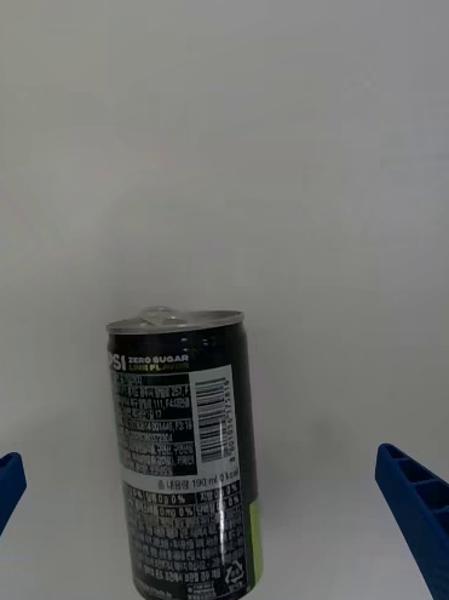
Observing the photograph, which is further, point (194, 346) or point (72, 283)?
point (72, 283)

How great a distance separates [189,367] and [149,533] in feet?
0.21

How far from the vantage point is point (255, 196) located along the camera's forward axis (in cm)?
20.0

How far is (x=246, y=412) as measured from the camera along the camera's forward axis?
0.566 feet

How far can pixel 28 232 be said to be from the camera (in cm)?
21.4

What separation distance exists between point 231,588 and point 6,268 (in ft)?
0.54

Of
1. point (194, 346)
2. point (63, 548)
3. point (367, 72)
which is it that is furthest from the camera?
point (63, 548)

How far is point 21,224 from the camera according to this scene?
21.4cm

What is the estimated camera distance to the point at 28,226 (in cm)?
21.4

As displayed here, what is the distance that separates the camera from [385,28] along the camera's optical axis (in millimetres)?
188

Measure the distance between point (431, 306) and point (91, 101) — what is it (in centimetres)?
16.5

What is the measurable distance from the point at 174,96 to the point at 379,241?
103 mm

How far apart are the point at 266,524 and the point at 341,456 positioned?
0.05 metres

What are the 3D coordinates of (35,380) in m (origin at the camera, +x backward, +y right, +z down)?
(-0.219, -0.089, 0.038)

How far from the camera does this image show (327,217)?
0.643ft

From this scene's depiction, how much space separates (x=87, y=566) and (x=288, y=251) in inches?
7.02

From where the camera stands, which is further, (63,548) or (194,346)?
(63,548)

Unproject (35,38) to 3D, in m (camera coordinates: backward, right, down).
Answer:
(-0.207, -0.082, -0.113)

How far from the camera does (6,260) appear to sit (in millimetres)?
216

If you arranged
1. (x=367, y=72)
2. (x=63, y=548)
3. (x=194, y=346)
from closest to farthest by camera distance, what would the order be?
(x=194, y=346)
(x=367, y=72)
(x=63, y=548)

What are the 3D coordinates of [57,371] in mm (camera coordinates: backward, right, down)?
(-217, -78, 33)

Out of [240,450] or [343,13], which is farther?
[343,13]

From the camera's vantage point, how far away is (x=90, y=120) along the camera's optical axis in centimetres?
20.7
